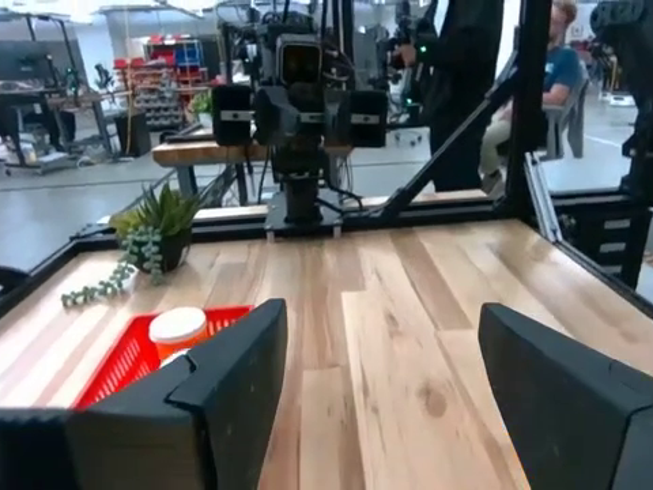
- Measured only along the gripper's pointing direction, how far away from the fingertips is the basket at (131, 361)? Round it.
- 8 in
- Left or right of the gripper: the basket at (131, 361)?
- left
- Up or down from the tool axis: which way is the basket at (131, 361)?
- down
